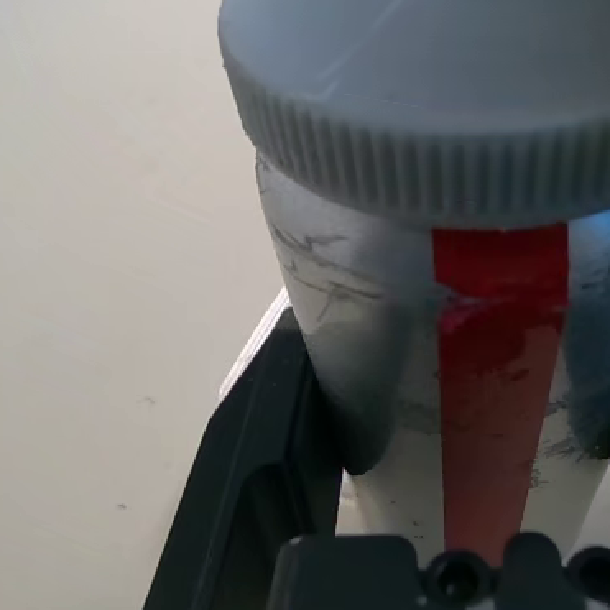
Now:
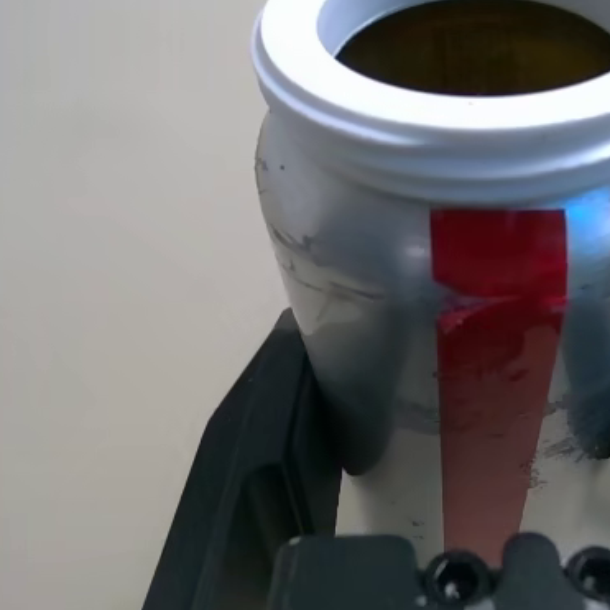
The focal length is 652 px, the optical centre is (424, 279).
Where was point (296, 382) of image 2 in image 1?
on the gripper
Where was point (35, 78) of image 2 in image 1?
out of view
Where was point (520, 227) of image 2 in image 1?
moved
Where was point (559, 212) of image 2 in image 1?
moved
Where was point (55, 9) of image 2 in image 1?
out of view
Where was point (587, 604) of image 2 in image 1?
on the gripper
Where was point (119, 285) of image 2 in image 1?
out of view
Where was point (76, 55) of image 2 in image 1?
out of view
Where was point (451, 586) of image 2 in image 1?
on the gripper
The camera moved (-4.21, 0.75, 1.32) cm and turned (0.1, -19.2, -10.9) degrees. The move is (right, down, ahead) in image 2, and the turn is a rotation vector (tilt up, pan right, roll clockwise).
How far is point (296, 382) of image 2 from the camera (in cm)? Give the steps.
Match in image 1: it moves with the camera, so can't triangulate
Depth by eye ≈ 9.0 cm
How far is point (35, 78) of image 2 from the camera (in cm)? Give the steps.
Match in image 1: out of view, so can't triangulate
Depth by eye ≈ 42.5 cm
